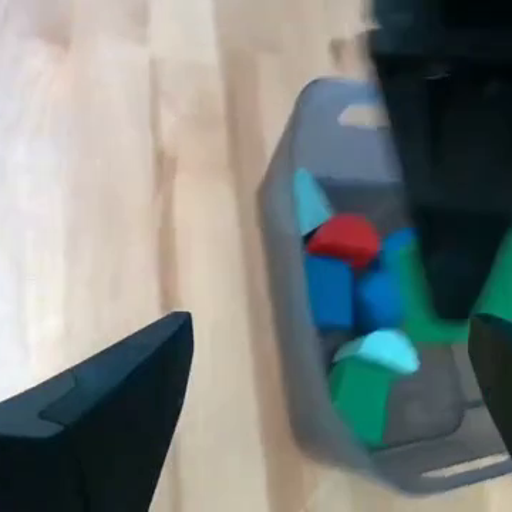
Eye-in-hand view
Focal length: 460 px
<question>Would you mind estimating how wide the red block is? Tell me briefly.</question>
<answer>Close to 39 millimeters.</answer>
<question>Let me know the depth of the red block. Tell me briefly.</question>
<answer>About 264 millimeters.</answer>
